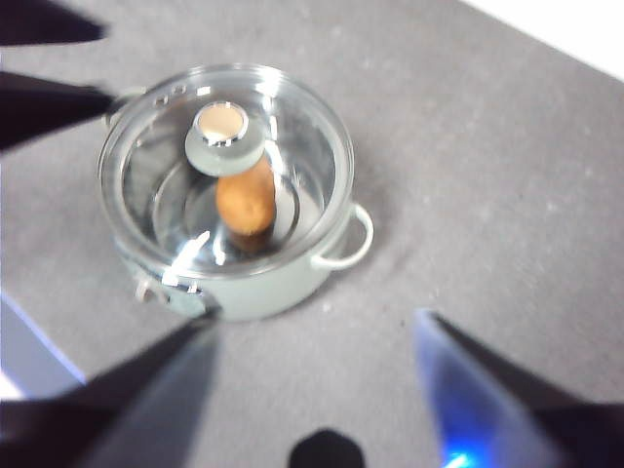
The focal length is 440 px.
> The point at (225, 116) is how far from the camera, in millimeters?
372 millimeters
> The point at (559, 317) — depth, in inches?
19.7 inches
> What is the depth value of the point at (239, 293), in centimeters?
39.8 centimeters
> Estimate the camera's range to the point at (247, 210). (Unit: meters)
0.442 meters
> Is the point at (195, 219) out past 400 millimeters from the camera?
yes
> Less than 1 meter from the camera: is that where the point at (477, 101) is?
yes
